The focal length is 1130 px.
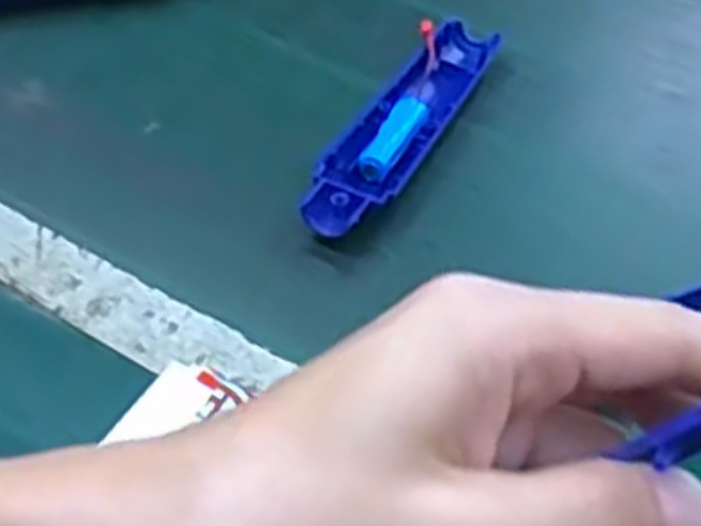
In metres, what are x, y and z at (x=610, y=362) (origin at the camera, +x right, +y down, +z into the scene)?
(0.051, 0.021, 0.236)

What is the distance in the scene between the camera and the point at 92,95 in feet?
1.890

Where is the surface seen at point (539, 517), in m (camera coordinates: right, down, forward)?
(0.035, 0.049, 0.221)

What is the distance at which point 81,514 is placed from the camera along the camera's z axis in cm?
21.8

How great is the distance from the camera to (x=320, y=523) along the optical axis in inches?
8.27

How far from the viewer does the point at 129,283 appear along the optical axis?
0.483m

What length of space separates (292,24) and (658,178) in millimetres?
204

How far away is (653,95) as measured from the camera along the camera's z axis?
2.085ft

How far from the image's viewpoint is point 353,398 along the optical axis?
0.222 meters

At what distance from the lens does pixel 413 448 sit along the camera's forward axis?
218 mm

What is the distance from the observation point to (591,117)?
614mm

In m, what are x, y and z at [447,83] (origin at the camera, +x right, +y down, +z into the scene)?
(0.047, -0.090, 0.592)

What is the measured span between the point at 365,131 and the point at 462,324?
0.335 m

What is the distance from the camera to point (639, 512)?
23.5 cm

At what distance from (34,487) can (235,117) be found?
1.209ft
